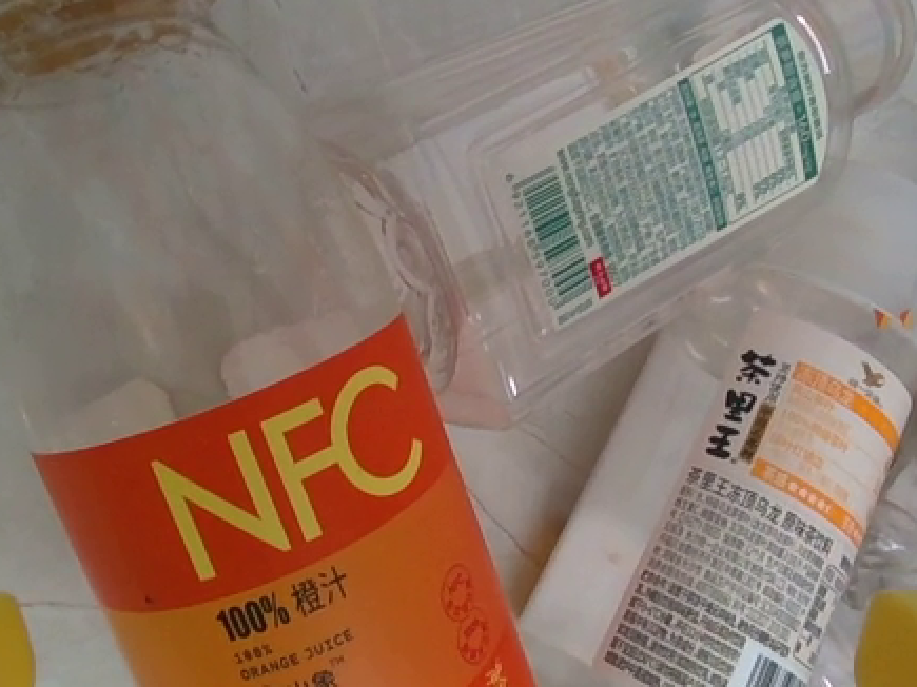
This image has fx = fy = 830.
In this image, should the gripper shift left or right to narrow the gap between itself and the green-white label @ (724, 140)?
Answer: right
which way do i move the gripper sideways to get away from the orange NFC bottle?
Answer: right
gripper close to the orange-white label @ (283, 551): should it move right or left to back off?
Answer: right
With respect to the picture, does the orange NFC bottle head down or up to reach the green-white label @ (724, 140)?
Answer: up
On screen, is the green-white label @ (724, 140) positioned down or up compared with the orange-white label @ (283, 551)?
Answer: up
